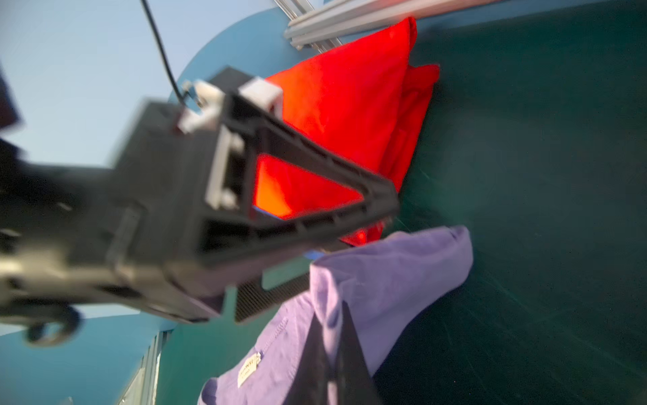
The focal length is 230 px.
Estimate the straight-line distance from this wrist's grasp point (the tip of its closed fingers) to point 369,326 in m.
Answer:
0.03

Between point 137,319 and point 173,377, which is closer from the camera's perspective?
point 173,377

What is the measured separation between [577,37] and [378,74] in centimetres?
14.4

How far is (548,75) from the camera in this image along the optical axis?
170mm

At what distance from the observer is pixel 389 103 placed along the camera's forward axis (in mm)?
199

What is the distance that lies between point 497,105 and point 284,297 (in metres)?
0.21

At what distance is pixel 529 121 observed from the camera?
167mm

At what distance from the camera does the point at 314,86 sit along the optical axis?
0.25 m

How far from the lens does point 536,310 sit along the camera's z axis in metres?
0.13

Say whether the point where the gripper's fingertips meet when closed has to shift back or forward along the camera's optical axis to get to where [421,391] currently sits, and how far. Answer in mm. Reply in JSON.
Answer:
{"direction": "forward", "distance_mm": 55}

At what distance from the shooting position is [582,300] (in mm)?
118

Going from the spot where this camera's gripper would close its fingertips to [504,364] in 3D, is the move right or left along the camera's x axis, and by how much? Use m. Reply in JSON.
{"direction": "right", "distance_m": 0.103}

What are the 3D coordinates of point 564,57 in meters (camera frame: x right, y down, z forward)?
(0.178, -0.090, 0.167)

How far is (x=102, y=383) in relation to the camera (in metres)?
0.51

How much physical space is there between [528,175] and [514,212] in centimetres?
2.7

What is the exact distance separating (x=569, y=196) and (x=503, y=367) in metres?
0.10

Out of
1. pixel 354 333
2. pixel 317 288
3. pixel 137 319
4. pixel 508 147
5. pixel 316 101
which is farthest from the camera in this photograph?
pixel 137 319

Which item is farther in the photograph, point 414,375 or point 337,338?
point 414,375

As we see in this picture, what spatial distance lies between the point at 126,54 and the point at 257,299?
403mm

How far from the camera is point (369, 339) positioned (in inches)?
4.47

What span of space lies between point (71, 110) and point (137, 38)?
0.14m

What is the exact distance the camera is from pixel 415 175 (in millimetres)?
218

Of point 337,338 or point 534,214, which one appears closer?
point 337,338

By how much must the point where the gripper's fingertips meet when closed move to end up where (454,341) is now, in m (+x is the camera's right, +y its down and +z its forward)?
(0.086, 0.043, 0.054)

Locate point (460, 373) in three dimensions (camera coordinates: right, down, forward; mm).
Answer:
(84, 107, 140)

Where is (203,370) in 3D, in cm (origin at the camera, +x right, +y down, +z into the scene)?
(-18.4, 25.7, 34.2)

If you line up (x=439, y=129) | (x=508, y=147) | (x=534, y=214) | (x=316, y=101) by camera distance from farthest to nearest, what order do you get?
(x=316, y=101) → (x=439, y=129) → (x=508, y=147) → (x=534, y=214)
